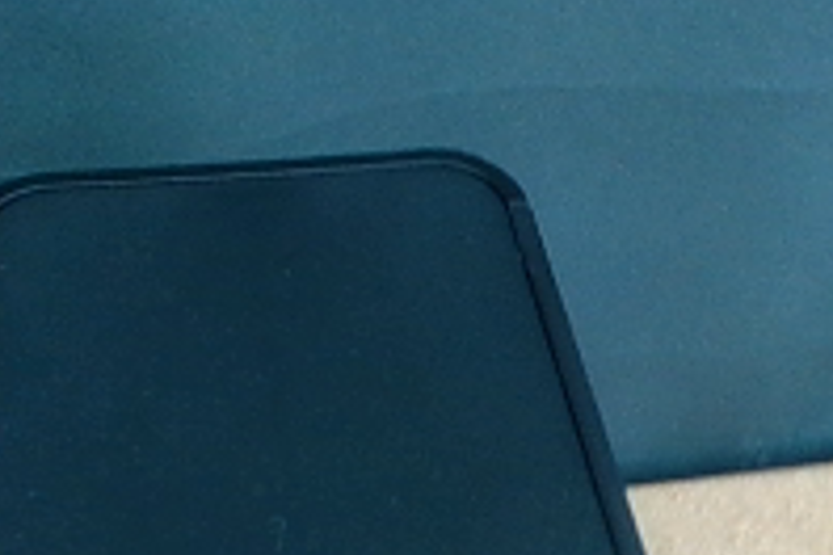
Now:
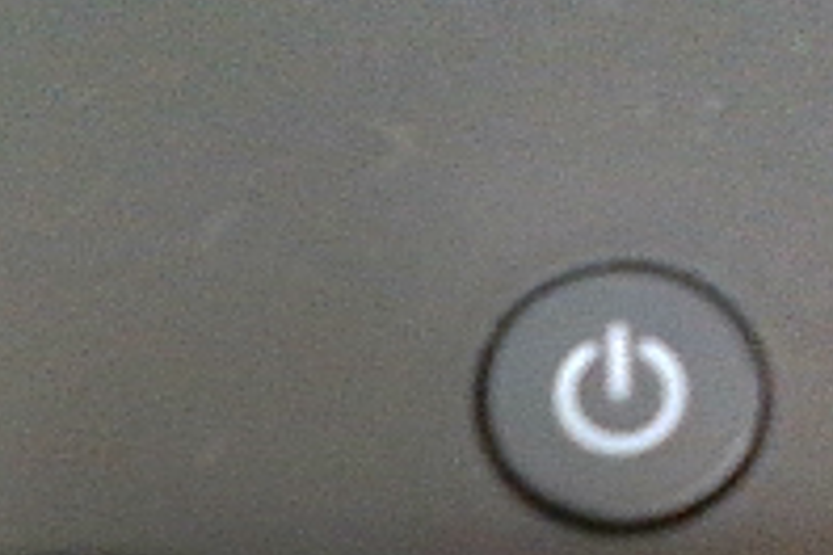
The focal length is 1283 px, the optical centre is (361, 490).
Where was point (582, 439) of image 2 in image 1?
out of view
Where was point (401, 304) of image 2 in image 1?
out of view
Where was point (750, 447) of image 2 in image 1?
out of view
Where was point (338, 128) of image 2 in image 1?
out of view
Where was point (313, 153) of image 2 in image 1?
out of view
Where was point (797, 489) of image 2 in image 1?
out of view
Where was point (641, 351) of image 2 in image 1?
out of view
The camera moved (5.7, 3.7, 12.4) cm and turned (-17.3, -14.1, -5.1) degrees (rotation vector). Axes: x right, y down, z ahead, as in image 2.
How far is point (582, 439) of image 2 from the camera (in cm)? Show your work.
Match in image 1: out of view, so can't triangulate
Estimated depth ≈ 5.5 cm
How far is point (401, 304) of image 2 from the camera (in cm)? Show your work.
Match in image 1: out of view, so can't triangulate
Estimated depth ≈ 5.9 cm
